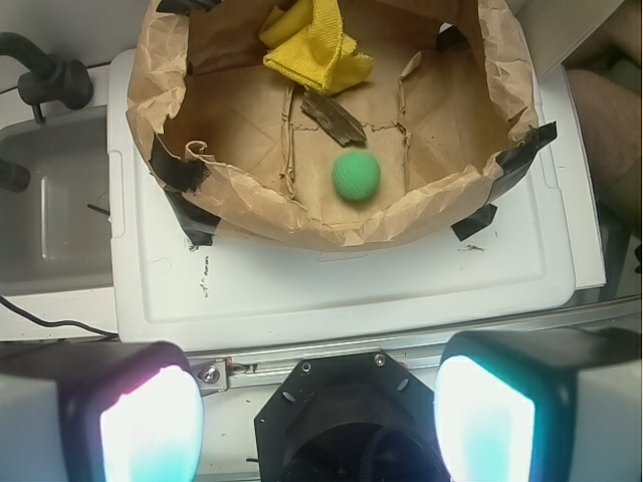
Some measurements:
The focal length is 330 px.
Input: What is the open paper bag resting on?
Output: A white plastic surface
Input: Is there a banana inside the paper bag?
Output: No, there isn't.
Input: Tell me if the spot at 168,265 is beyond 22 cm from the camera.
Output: yep
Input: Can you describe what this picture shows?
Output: Seen from above, an open brown paper bag held with black tape sits on a white surface beside a grey sink, with a green ball, a yellow cloth and a brownish piece inside it, and two glowing gripper fingers in the foreground.
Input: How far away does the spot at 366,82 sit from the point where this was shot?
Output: about 30 cm
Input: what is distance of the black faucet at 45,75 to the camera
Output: about 29 cm
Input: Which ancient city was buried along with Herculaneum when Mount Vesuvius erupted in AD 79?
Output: Pompeii was buried in that eruption.
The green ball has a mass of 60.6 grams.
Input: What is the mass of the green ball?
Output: 60.6 grams
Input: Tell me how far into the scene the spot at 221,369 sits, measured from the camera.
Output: about 28 cm
